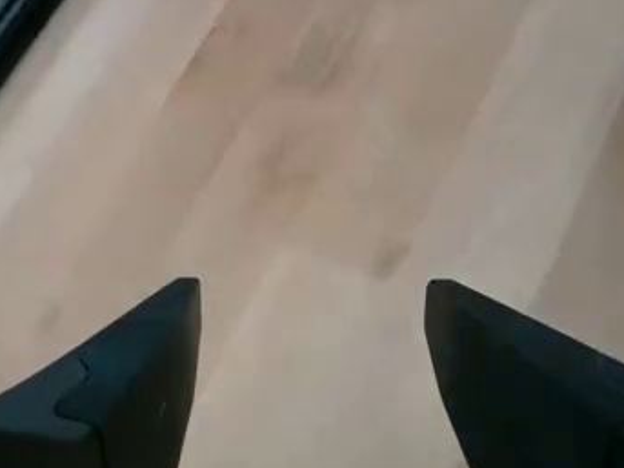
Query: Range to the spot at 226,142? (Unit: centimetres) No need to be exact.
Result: About 27 centimetres from the camera.
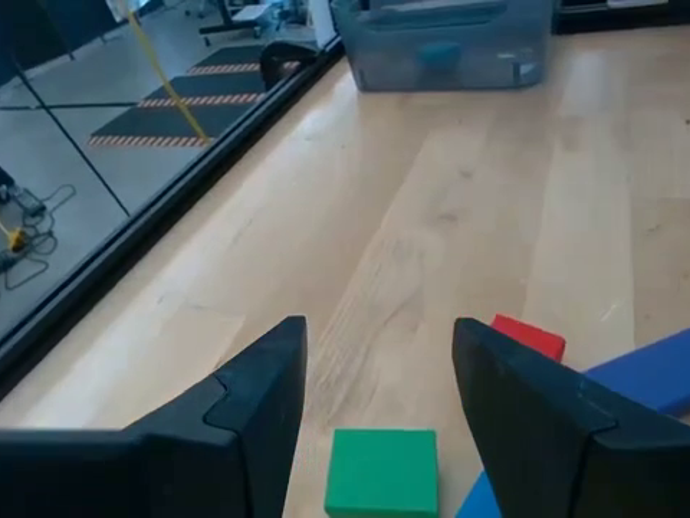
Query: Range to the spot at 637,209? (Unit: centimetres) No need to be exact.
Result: About 26 centimetres from the camera.
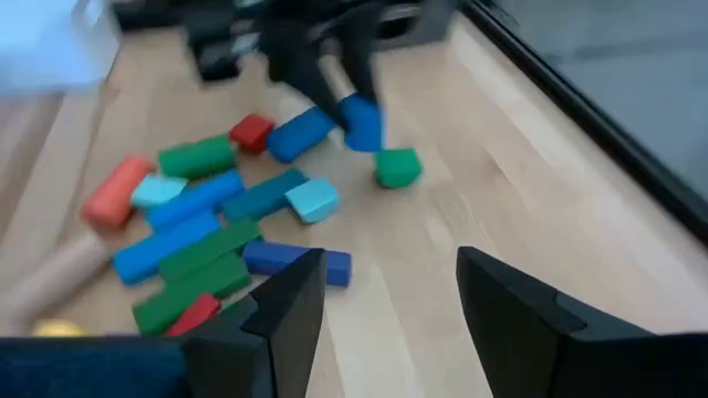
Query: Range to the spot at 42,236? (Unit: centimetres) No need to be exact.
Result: About 28 centimetres from the camera.
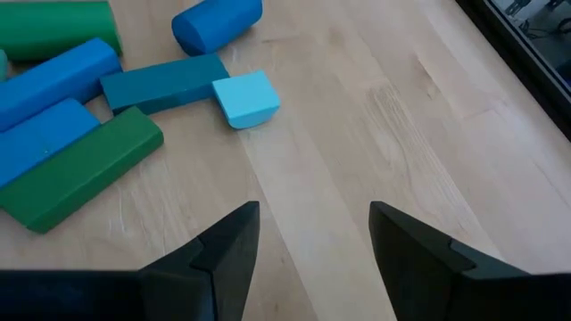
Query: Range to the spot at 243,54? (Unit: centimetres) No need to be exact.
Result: About 22 centimetres from the camera.
